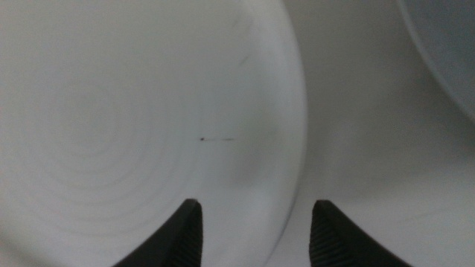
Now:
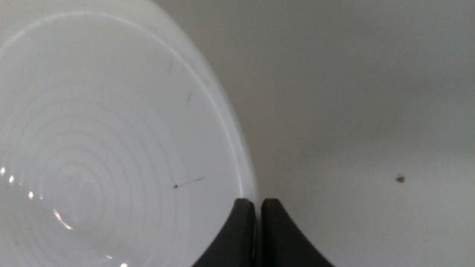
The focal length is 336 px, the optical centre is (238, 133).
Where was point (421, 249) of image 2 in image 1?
out of view
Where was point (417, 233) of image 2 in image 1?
out of view
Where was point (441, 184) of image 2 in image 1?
out of view
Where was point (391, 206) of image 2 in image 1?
out of view
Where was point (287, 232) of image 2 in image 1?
on the gripper
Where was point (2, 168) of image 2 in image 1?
out of view
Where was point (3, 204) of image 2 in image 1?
out of view
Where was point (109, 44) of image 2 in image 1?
out of view
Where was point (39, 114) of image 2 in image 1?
out of view
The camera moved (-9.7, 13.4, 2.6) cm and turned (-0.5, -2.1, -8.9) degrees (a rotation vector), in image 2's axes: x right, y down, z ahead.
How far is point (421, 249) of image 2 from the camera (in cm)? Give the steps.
In image 1: out of view, so can't triangulate
Depth by eye ≈ 14.1 cm
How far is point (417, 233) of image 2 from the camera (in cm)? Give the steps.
In image 1: out of view, so can't triangulate
Depth by eye ≈ 14.1 cm
